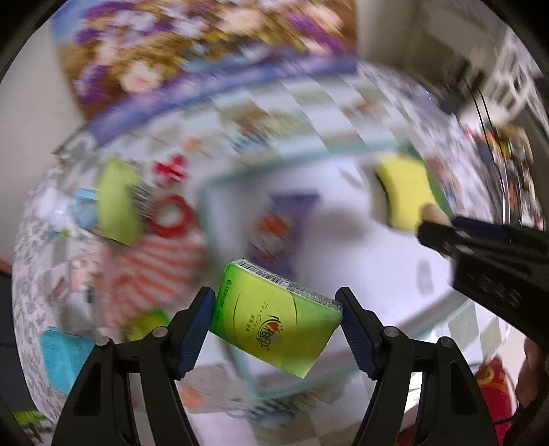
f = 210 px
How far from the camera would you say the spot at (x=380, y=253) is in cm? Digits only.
21
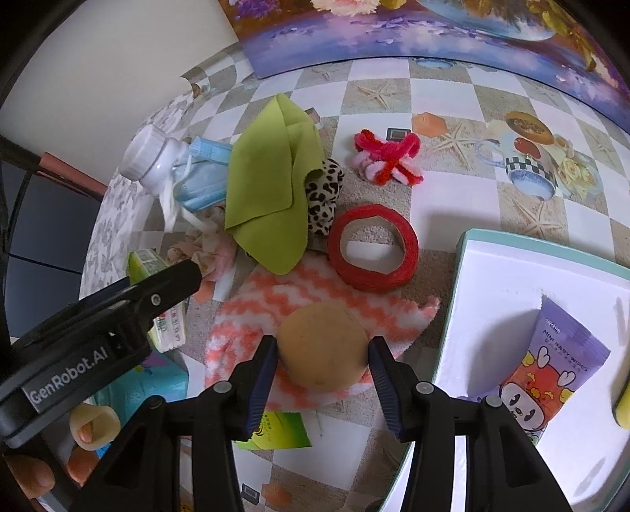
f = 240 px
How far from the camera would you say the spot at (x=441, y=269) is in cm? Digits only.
14
